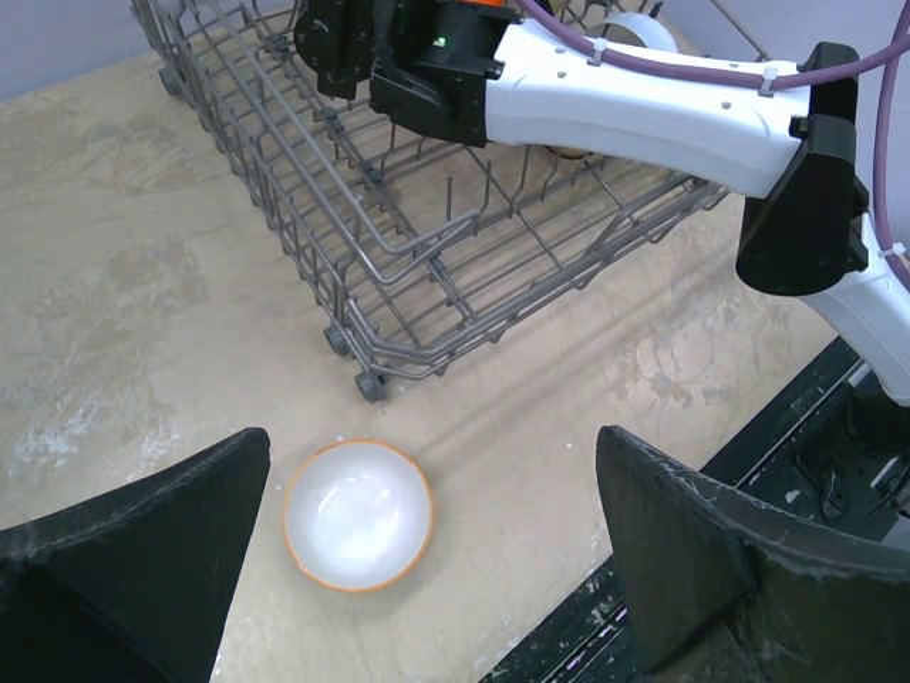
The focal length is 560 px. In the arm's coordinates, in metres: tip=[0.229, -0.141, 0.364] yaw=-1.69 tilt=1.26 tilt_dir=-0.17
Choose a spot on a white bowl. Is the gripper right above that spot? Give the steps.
White bowl: at (359, 504)
Where the gripper would land: (383, 542)
Error right in the image ≈ -0.023 m
Error up in the image ≈ 0.030 m
Image right, in the arm's axes = (cos(yaw), sin(yaw)) = (cos(-1.69), sin(-1.69)) = (-0.119, -0.993)
Image up, in the arm's axes = (-sin(yaw), cos(yaw)) = (0.993, -0.119)
Move = error right × image right + error up × image up = -0.023 × (-0.119, -0.993) + 0.030 × (0.993, -0.119) = (0.033, 0.019) m
New position = tip + move = (0.229, -0.141) + (0.033, 0.019) = (0.262, -0.122) m
Distance to move = √(0.033² + 0.019²) = 0.038 m
Lined up (within 0.02 m)? 0.038 ≥ 0.02, so no
